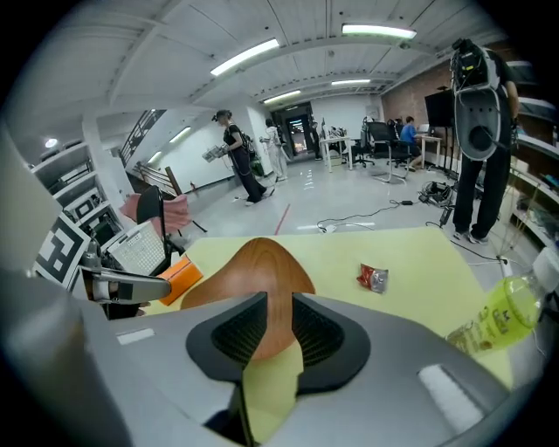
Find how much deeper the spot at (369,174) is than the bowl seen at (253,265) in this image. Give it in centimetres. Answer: 187 centimetres
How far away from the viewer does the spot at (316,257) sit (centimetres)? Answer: 34 centimetres
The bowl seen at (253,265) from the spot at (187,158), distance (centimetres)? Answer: 588 centimetres
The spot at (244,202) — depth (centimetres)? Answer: 240 centimetres
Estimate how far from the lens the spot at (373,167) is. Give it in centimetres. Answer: 255 centimetres
